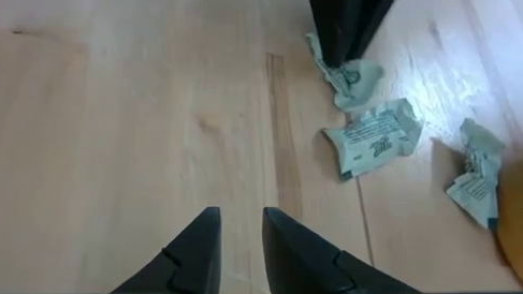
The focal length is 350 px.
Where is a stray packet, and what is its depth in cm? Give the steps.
Position in the image: (381, 135)
Endpoints: (366, 111), (387, 162)
Span in pixels = sqrt((387 - 366)^2 + (162 - 111)^2) = 55 px
True span: about 2.8 cm
Depth = focal length * true span / span in pixels = 350 * 2.8 / 55 = 17.8 cm
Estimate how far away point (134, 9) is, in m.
0.174
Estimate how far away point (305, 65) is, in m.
0.191
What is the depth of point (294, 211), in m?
0.158
